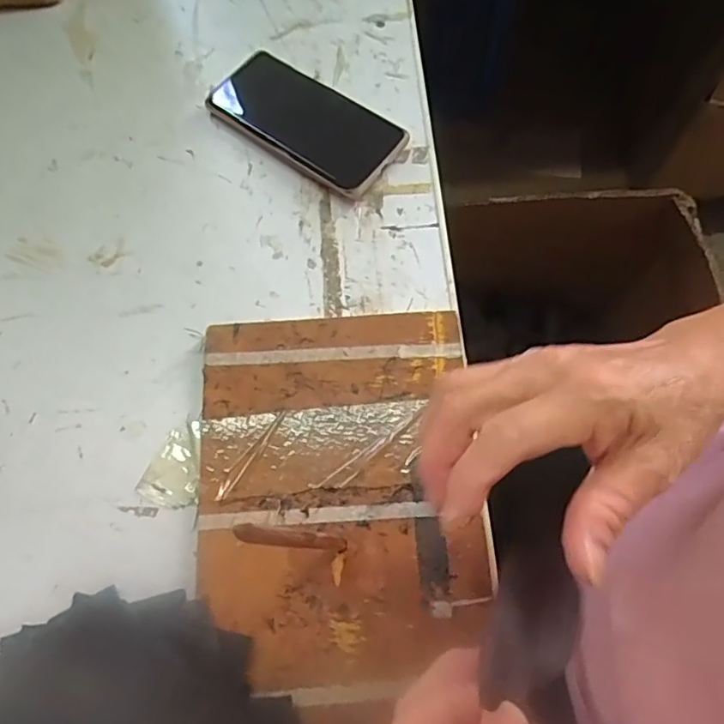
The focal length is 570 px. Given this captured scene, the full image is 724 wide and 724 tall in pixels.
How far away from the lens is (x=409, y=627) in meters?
0.335

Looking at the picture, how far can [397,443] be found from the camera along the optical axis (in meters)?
0.374

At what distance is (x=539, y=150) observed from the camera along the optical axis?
1072 millimetres

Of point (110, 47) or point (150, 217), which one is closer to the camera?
point (150, 217)

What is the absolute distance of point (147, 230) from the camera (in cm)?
45.0

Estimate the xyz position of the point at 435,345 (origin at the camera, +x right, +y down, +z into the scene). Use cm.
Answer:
(5.1, -1.2, 39.7)

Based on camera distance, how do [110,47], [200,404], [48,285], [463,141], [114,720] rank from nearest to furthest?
1. [114,720]
2. [200,404]
3. [48,285]
4. [110,47]
5. [463,141]

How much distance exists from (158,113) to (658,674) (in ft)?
1.729

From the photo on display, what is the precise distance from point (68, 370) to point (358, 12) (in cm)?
39.6

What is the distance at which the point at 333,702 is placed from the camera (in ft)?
1.061

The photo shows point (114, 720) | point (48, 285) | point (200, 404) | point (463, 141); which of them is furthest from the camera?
point (463, 141)

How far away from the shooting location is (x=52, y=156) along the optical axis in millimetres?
477

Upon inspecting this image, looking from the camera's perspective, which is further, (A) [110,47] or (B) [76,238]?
(A) [110,47]

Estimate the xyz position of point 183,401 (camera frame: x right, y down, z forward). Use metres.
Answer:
(-0.124, 0.027, 0.398)

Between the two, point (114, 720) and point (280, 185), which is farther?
point (280, 185)

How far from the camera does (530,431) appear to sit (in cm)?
20.5

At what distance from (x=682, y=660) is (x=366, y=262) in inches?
12.06

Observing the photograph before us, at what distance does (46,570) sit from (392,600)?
21.9 cm

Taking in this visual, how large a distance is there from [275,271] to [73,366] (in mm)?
160

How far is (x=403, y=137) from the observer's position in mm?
453

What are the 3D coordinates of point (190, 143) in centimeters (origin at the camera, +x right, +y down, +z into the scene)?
(-14.3, -18.1, 47.7)

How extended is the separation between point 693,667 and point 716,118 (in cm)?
90.8

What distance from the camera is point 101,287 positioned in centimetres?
43.4
